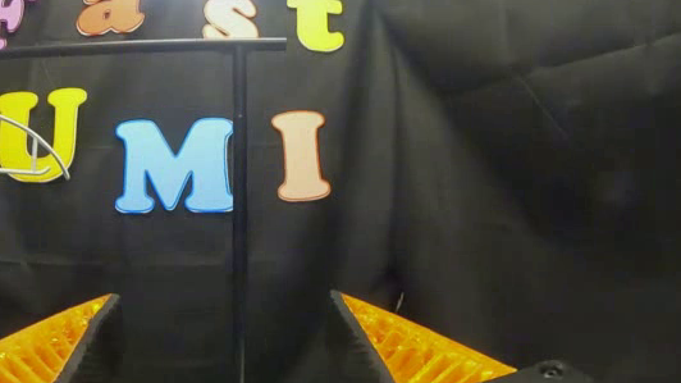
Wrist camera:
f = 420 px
(1) From the camera, how far is pixel [388, 182] in inches?
Solution: 47
(2) which one closer to camera, pixel [176, 194] or pixel [375, 151]?
Solution: pixel [176, 194]
(3) Range to pixel [154, 128] in inches?
Solution: 40
(4) How far does the camera sit from pixel [306, 54] in inches?
Solution: 47
(5) What is the depth value of pixel [315, 141] in inches?
Solution: 45
